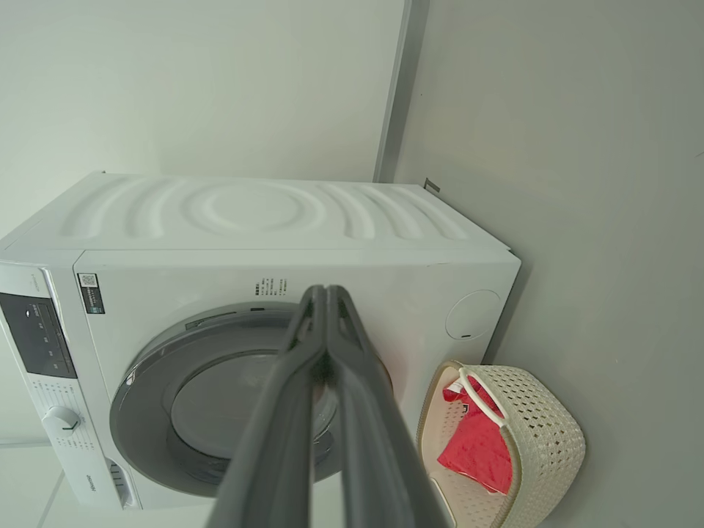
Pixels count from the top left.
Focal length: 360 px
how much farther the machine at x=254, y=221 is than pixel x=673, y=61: 15.4 centimetres
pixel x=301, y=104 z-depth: 83.0 centimetres
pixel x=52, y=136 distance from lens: 70.7 centimetres
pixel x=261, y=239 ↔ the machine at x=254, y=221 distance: 5.9 centimetres
